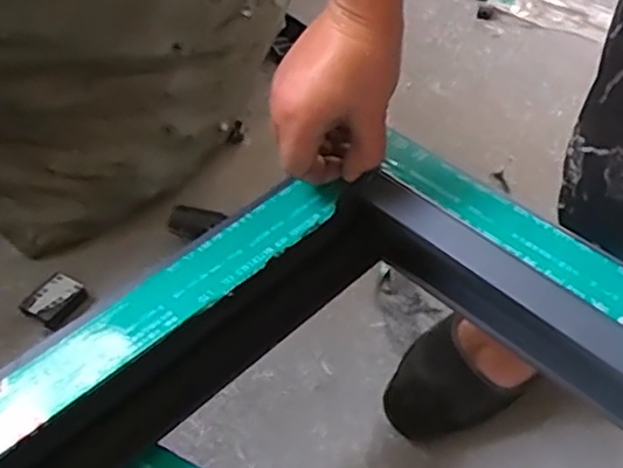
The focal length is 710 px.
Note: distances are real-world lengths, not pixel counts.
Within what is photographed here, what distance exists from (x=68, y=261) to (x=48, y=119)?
14.2 cm

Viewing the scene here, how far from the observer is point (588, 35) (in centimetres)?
100.5

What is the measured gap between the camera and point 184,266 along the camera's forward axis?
1.456 feet

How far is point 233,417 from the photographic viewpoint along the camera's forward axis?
1.942ft

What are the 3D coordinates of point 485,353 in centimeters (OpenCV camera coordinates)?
(14.1, 9.7, 56.8)

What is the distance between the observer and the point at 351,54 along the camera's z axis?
1.369 ft

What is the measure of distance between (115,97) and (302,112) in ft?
1.01

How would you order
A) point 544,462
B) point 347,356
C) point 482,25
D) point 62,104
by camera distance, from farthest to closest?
point 482,25
point 62,104
point 347,356
point 544,462

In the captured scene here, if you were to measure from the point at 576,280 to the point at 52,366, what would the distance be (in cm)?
30.9

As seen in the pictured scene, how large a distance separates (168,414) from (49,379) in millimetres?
76

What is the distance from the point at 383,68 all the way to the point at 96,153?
14.19 inches

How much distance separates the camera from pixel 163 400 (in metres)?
0.43

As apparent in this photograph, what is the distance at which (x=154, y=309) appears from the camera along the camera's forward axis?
42.0 centimetres

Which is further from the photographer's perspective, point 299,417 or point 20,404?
point 299,417

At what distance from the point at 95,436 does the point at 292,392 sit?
0.22 meters

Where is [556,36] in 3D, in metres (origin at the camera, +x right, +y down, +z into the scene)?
(0.356, -0.286, 1.012)

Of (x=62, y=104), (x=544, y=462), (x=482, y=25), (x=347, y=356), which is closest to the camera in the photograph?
(x=544, y=462)

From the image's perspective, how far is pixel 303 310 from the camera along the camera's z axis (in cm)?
48.3

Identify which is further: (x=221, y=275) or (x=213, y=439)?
(x=213, y=439)

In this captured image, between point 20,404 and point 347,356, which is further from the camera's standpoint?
point 347,356

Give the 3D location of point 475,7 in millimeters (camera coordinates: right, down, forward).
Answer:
(245, -339, 1054)

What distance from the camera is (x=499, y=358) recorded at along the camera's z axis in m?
0.56

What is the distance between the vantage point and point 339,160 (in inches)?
18.95
